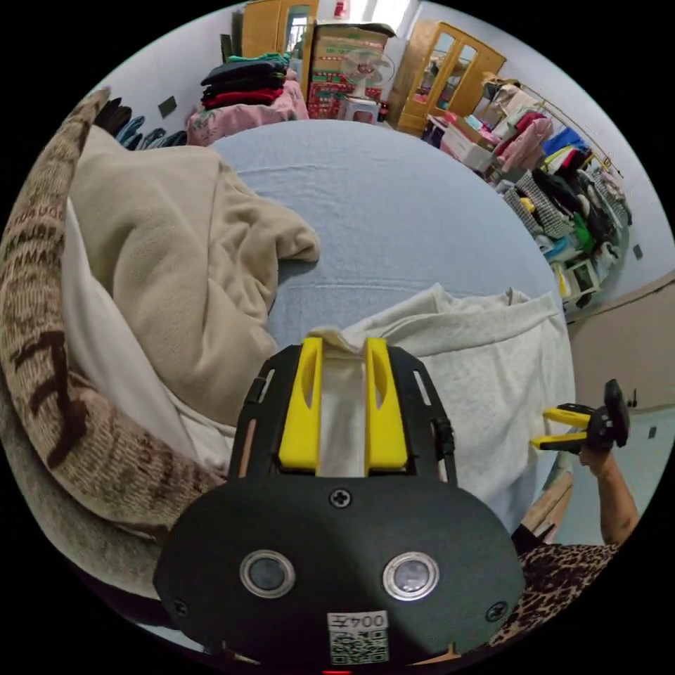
> How far does the camera sit from point <211, 227>?
~19.0 centimeters
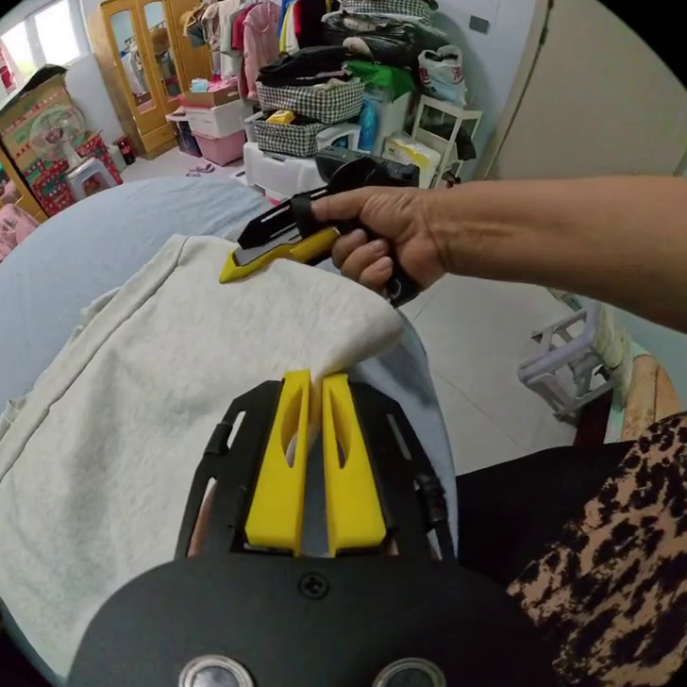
> How far does the camera sit from point <193, 510>?
~5.6 centimeters
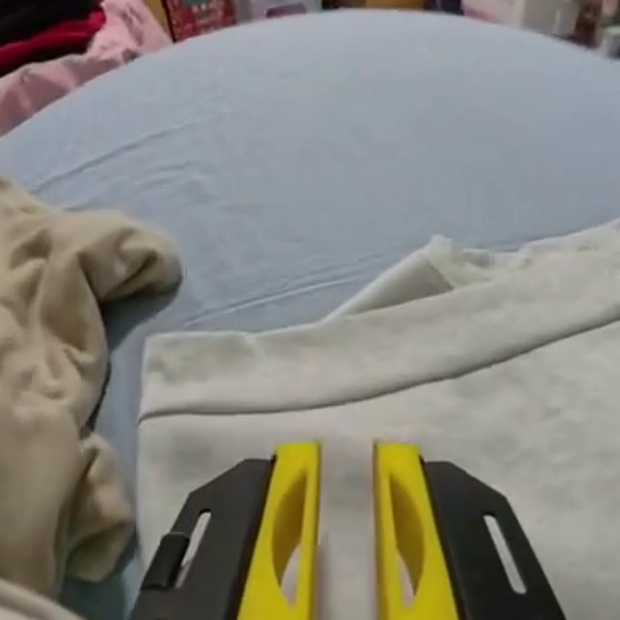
> How far does the camera sit from point <47, 619>?
~12.0 centimeters
